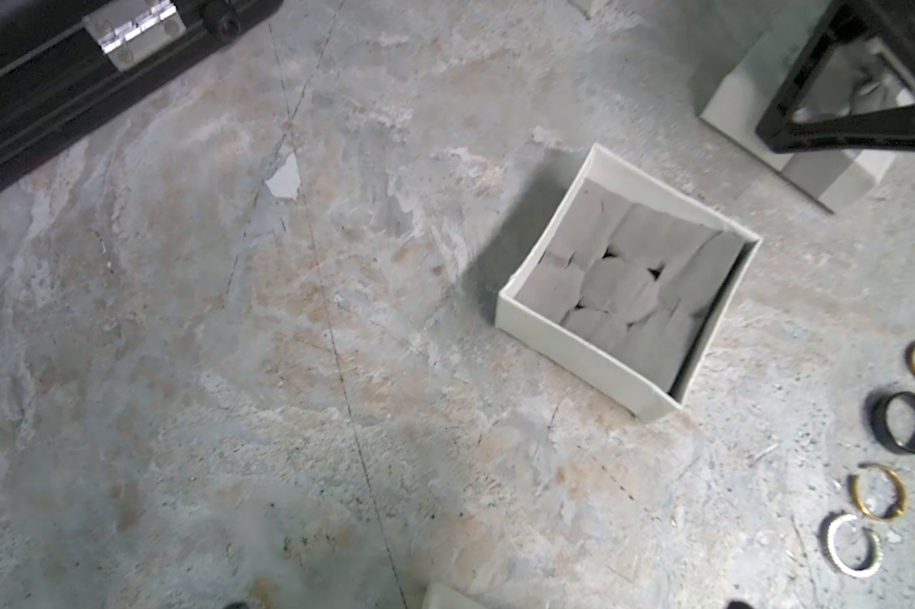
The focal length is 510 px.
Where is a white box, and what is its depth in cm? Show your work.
Location: (594, 364)
Edge pixels: (545, 229), (712, 335)
Span in pixels = √((712 - 545)² + (335 - 229)²) = 198 px
Actual span ≈ 7.3 cm
Depth = focal length × actual span / span in pixels = 510 × 7.3 / 198 = 18.8 cm
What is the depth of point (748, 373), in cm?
21.0
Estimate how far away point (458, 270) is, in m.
0.220
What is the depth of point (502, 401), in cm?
20.5
